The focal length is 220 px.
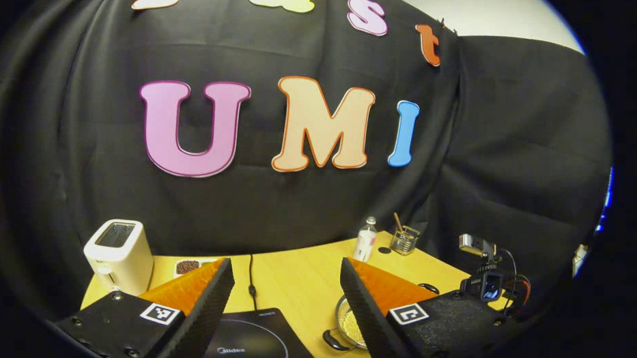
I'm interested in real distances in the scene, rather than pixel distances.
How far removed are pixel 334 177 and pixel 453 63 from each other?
1.00 meters

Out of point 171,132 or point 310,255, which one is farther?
point 310,255

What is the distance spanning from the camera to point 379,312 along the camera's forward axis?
0.259 ft

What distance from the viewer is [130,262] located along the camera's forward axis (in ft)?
1.00

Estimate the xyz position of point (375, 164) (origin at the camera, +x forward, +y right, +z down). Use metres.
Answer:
(0.775, 0.208, -0.056)

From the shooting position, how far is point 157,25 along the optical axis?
1.074 feet

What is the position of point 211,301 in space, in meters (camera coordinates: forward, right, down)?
(0.088, -0.052, 0.076)

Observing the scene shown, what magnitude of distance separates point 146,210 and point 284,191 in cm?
42.3

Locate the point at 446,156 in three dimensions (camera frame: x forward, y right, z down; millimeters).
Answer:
(994, 676, -117)

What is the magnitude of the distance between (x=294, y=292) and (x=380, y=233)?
0.53 m

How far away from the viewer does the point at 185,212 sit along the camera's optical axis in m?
0.53

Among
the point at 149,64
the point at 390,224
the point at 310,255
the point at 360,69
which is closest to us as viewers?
the point at 149,64

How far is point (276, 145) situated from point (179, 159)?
0.879 feet

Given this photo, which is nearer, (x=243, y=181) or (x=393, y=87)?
(x=243, y=181)

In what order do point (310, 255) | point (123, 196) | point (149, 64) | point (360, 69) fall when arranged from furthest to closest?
point (310, 255) → point (360, 69) → point (123, 196) → point (149, 64)

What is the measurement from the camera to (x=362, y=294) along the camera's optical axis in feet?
0.33

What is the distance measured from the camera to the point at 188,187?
0.51 meters

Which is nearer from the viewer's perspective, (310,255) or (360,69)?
(360,69)

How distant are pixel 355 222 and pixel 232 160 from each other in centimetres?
54.2

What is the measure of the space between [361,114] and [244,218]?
518mm

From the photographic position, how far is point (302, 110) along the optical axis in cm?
56.6

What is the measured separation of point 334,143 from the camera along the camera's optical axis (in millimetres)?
652

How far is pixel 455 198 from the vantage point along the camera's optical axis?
956mm
